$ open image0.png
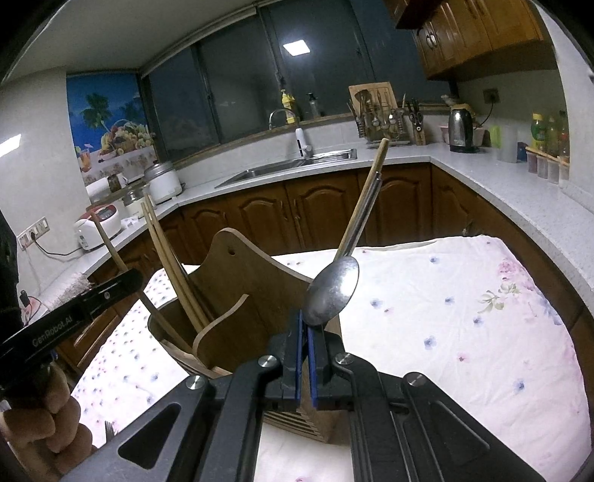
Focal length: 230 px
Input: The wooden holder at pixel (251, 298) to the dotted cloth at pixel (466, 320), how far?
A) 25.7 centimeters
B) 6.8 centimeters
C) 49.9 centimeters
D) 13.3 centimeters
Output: A
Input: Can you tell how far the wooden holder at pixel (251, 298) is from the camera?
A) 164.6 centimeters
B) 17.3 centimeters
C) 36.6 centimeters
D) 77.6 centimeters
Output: B
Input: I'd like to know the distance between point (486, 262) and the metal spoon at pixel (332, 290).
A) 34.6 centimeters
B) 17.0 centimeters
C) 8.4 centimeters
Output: A
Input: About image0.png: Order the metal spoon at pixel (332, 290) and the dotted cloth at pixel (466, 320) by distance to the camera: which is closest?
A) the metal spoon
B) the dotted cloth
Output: A
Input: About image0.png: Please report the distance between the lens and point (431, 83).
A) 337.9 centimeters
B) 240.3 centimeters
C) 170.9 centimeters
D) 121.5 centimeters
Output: D
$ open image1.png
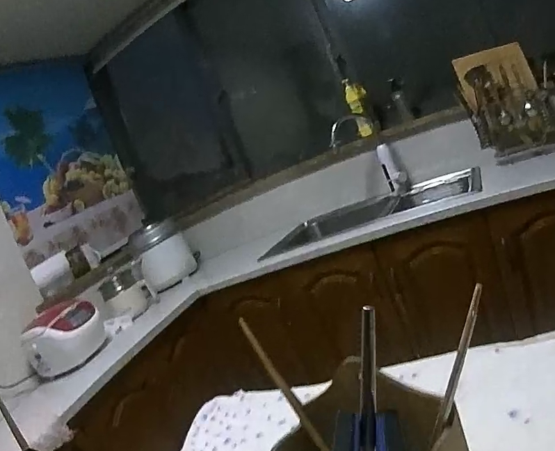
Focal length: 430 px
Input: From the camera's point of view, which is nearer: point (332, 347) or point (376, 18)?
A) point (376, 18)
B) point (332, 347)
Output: B
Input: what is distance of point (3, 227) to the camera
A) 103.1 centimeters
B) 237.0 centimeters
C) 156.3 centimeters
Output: C
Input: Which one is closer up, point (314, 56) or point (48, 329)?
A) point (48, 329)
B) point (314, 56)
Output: A
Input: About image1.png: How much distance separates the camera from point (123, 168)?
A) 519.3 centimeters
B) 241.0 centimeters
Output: B
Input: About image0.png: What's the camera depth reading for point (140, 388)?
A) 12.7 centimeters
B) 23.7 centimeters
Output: B
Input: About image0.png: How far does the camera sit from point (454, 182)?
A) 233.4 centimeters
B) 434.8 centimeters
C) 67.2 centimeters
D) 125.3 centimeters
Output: C
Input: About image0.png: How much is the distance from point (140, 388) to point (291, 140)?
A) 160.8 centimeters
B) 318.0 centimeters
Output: A
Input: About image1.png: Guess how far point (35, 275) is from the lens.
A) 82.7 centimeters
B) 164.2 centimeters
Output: B
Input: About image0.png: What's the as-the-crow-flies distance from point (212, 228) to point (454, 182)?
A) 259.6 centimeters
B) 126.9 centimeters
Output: B
